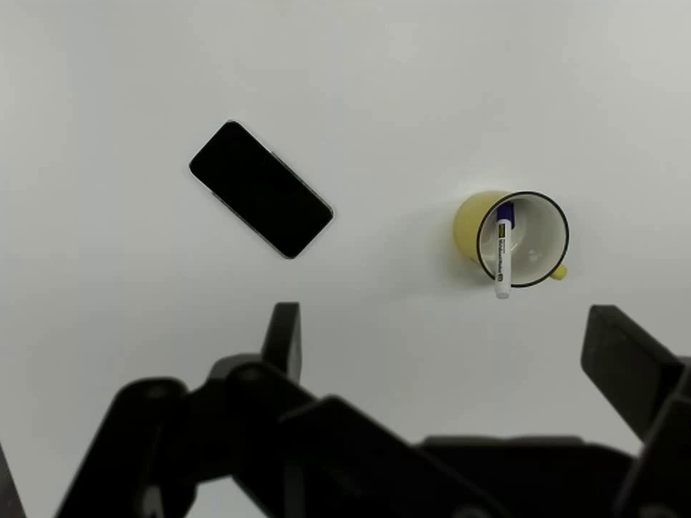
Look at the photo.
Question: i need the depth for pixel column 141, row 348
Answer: Somewhere near 582 mm.

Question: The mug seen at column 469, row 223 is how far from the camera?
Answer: Approximately 542 mm.

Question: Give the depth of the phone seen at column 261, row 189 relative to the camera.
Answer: Around 557 mm.

